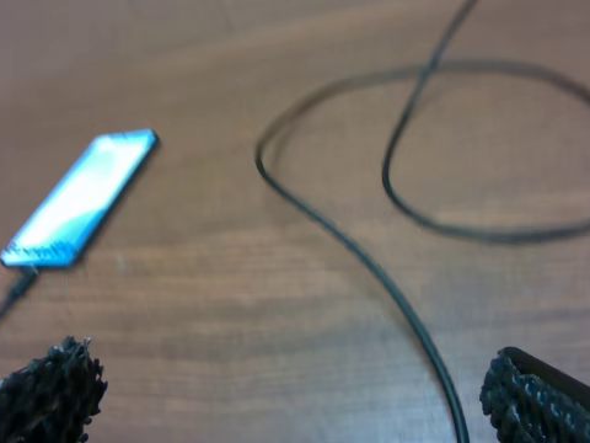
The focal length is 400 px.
State whether the phone appears left or right of the gripper.
left
Give the depth of the phone relative to the camera. [inches]
12.4
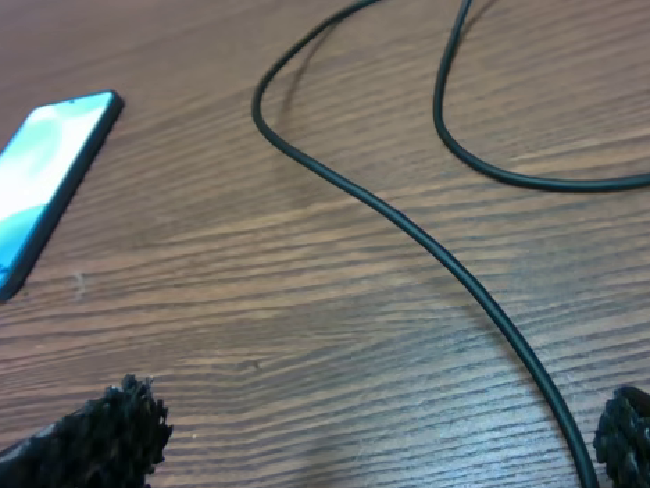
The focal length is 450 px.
State whether the phone appears left or right of the gripper.
left
Give the depth of the phone relative to the camera. [inches]
10.2
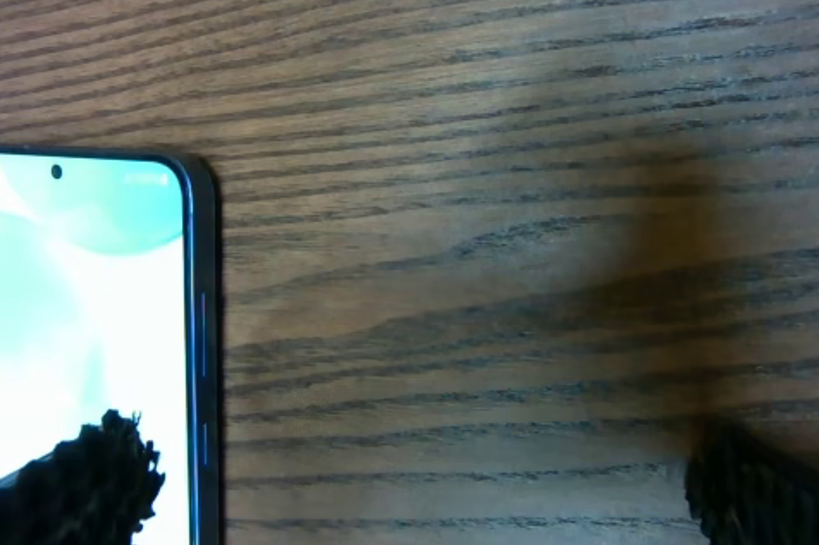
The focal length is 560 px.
State whether the phone appears left or right of the gripper.
left
Give the depth of the phone relative to the camera. [inches]
4.9
